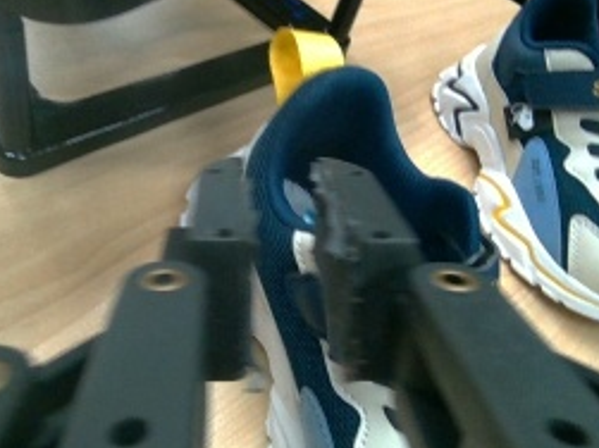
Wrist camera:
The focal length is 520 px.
| the spot at pixel [206, 60] observed depth | 12.6 in |
| the spot at pixel [347, 237] distance from viewpoint | 3.5 in |
| closest between the spot at pixel [137, 210] and the spot at pixel [328, 41] | the spot at pixel [328, 41] |
| dist the spot at pixel [347, 237] to the spot at pixel [137, 210] | 7.1 in |
| more distant of the spot at pixel [478, 139] / the spot at pixel [8, 194] | the spot at pixel [478, 139] |
| range to the spot at pixel [535, 434] | 2.1 in |
